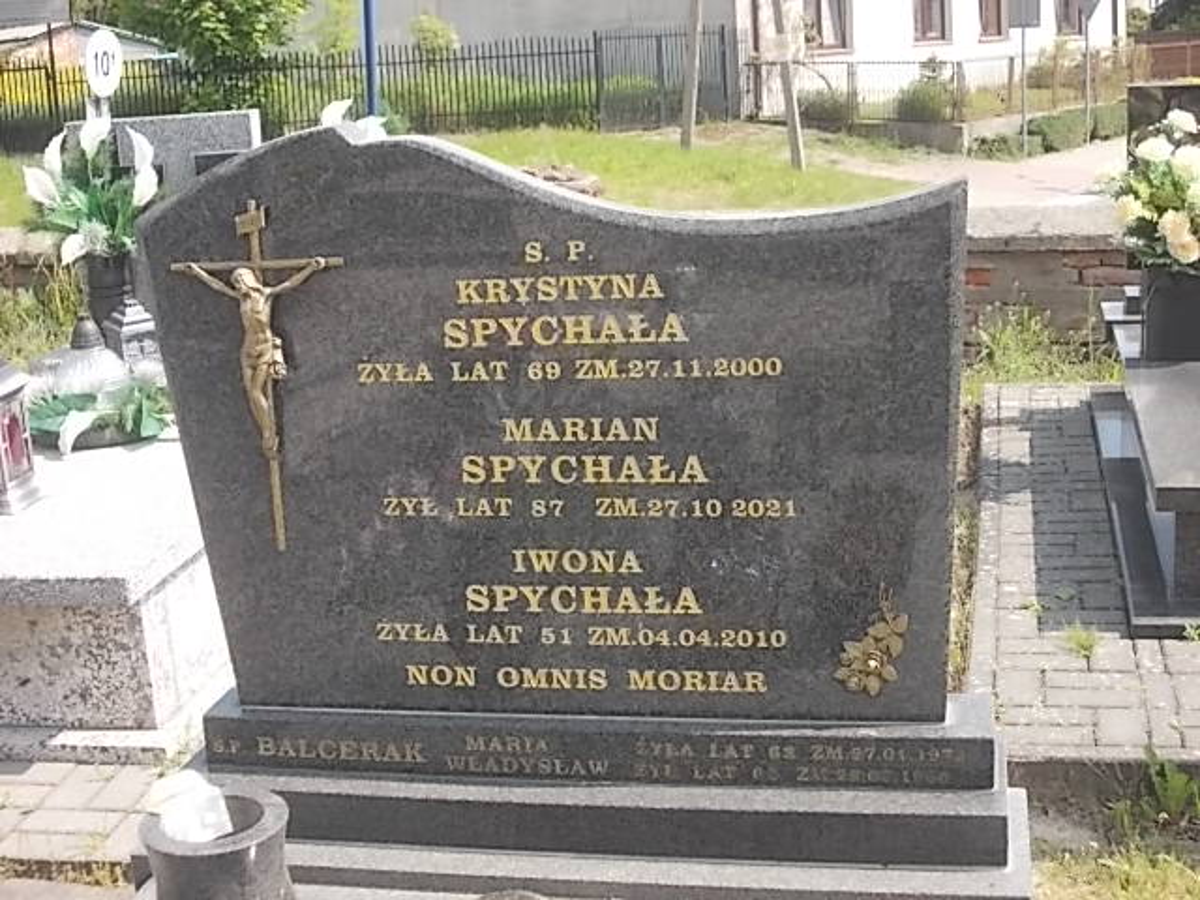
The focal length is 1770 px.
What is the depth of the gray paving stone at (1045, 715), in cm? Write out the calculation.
Opposite edges: (997, 715), (1082, 718)
True size ~ 17.6 cm
Size in pixels = sqrt((1082 - 997)**2 + (718 - 715)**2) = 85 px
Depth = focal length * true size / size in pixels = 1770 * 17.6 / 85 = 366.5 cm
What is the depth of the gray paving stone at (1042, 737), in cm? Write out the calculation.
Opposite edges: (1002, 736), (1092, 736)
True size ~ 18.3 cm
Size in pixels = 1092 - 1002 = 90 px
Depth = focal length * true size / size in pixels = 1770 * 18.3 / 90 = 359.9 cm
